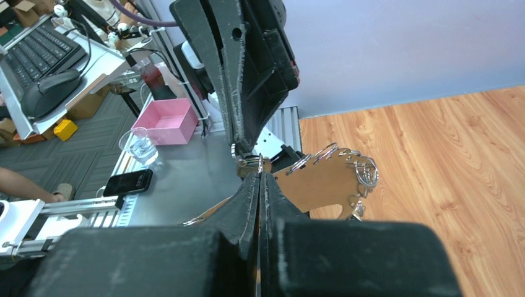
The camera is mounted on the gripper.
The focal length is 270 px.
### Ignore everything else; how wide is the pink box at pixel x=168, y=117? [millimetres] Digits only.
201

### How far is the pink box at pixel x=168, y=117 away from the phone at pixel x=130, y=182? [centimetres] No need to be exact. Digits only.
28

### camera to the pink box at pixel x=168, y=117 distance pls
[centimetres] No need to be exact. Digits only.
95

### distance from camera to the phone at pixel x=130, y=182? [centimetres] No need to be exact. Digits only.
77

